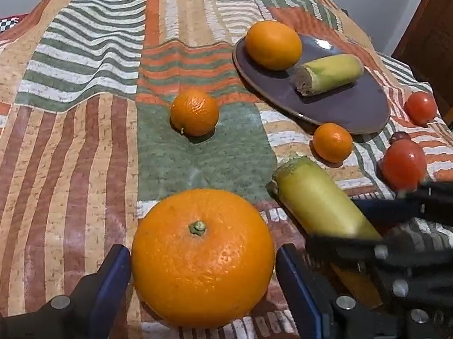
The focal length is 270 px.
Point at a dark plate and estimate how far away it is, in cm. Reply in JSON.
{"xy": [357, 105], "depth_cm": 26.7}
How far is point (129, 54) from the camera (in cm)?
26.7
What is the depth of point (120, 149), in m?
0.179
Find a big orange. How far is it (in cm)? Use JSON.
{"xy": [203, 252], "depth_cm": 10.0}
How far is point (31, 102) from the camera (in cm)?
19.5
